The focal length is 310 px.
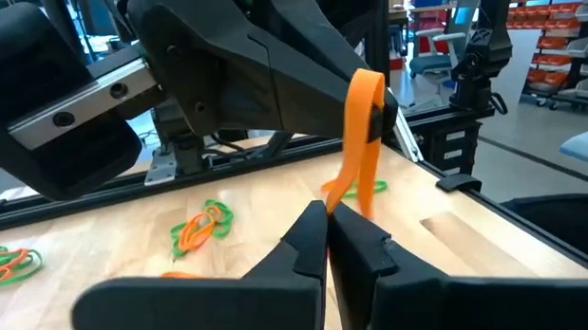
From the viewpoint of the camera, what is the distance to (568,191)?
1665 mm

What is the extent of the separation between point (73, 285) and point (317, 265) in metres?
0.401

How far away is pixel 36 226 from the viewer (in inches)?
18.97

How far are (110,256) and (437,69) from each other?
315.6 cm

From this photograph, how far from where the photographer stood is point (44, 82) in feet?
0.340

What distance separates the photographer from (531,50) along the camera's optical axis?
2.846 metres

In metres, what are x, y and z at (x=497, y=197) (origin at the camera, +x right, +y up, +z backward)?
(1.145, -0.185, -1.699)

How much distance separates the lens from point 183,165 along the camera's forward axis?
0.534 metres

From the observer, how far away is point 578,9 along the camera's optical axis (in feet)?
8.680

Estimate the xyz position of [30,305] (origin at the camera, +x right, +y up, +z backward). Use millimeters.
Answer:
(-282, -151, -331)

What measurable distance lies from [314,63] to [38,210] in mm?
584

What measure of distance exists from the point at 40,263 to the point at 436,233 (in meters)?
0.492

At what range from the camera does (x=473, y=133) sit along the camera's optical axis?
25.49 inches

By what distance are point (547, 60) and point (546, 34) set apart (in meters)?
0.262

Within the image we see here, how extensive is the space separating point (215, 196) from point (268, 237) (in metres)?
0.152

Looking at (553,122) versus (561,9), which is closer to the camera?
(553,122)

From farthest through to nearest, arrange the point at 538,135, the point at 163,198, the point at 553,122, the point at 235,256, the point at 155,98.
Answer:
1. the point at 553,122
2. the point at 538,135
3. the point at 163,198
4. the point at 235,256
5. the point at 155,98

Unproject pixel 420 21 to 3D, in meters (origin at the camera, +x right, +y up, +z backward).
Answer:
(1.663, 1.893, -3.999)

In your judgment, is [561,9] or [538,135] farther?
[561,9]

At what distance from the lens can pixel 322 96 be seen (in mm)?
88

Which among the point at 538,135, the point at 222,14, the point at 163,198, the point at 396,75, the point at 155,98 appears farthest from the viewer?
the point at 396,75

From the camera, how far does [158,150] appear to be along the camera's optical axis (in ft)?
2.070

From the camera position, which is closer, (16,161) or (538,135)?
(16,161)
